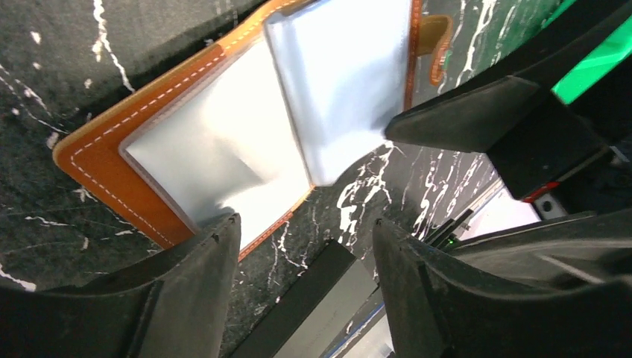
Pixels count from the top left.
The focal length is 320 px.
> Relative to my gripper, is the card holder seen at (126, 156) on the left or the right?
For the card holder seen at (126, 156), it's left.
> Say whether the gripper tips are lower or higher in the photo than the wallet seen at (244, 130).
The gripper tips are lower in the photo.
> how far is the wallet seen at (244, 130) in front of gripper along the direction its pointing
Around 1.5 cm forward.
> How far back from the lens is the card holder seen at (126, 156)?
Around 9.4 cm.
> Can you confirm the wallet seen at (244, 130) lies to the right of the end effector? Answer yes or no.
No.
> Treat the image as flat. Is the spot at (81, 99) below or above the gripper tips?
In the image, the spot at (81, 99) is above the gripper tips.
